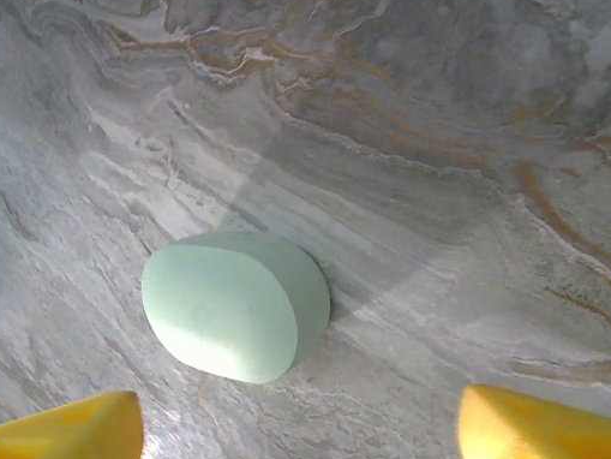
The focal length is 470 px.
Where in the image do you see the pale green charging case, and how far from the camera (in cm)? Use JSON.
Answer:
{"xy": [235, 305], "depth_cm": 12.6}

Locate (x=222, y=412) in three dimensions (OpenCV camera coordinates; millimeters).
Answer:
(-32, 70, 178)

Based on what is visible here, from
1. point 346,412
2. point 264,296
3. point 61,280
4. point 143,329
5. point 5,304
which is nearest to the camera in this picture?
point 264,296

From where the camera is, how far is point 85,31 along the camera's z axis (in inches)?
6.70

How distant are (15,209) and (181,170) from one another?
11.9cm

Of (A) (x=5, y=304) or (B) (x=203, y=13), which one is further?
(A) (x=5, y=304)

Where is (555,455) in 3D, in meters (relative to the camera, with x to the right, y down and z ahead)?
(0.034, 0.031, 0.064)

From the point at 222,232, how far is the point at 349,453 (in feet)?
0.269

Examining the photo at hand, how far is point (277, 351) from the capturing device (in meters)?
0.124

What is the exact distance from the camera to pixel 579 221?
0.103 meters

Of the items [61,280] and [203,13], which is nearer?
[203,13]

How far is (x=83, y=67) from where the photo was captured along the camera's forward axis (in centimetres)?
17.5

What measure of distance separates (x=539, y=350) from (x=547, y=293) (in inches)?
0.58

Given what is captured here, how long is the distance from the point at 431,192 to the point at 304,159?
3.8cm

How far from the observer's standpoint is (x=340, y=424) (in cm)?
15.0

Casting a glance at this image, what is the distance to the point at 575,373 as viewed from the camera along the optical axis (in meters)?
0.110

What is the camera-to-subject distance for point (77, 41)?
0.174m

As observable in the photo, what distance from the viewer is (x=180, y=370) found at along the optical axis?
18.6cm
